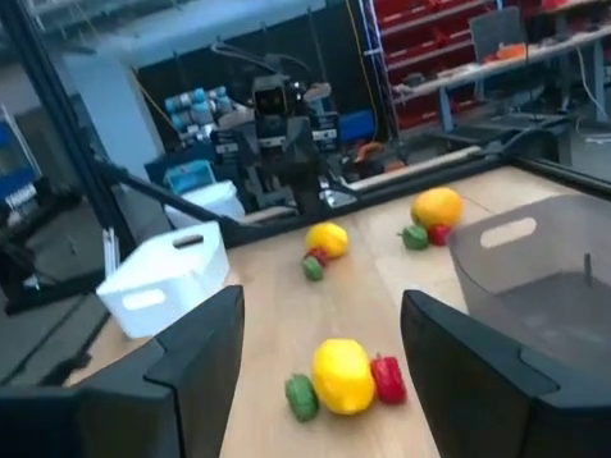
Which sideways direction should the gripper take to line up with the tiny red pepper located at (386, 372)?
Answer: right
Based on the image, should the gripper go left or right to retreat from the yellow lemon-like fruit located at (341, 378)?
Answer: left
Will the fingertips go beyond the tiny red pepper if the gripper is pushed forward 10 inches?
Answer: Yes
